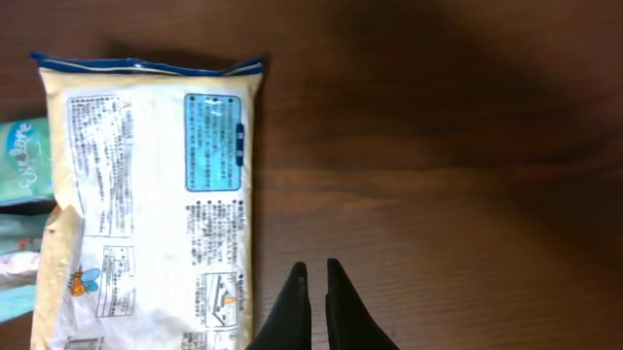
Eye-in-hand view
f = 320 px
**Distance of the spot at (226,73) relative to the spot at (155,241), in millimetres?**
120 mm

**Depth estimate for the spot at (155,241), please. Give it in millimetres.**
197 mm

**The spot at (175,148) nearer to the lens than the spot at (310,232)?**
yes

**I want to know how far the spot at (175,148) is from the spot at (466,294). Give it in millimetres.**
216 mm

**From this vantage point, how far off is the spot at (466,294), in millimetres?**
216 mm

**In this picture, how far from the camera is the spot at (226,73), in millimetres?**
216 mm

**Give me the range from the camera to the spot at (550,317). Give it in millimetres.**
213 mm

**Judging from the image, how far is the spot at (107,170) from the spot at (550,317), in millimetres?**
304 mm

